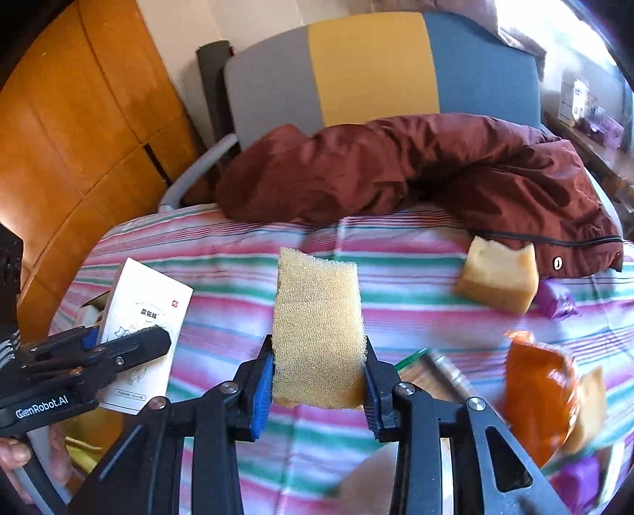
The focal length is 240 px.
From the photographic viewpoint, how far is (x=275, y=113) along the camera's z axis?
0.719m

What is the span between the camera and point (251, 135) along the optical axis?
32.06 inches

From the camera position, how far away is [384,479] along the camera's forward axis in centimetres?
9.7

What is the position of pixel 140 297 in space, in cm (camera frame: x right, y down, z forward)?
(-10.5, 1.2, 11.8)

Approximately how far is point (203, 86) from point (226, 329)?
3.643ft

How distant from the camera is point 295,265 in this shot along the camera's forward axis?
0.124 meters

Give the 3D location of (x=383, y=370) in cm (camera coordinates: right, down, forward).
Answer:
(2.7, 3.8, 9.1)

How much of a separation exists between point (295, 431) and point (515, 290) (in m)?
0.217

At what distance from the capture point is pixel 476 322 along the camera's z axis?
190 mm

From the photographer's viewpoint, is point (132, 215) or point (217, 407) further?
point (132, 215)

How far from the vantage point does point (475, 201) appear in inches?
8.70

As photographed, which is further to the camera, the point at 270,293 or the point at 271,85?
the point at 271,85

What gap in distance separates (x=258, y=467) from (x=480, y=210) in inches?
13.12

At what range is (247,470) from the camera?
0.505ft

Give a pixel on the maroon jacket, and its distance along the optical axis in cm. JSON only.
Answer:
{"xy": [416, 170], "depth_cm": 24.9}

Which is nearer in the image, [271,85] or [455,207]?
[455,207]

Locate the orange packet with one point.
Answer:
(539, 391)

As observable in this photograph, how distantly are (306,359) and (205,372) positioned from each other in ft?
0.585

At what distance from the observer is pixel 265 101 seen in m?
0.695
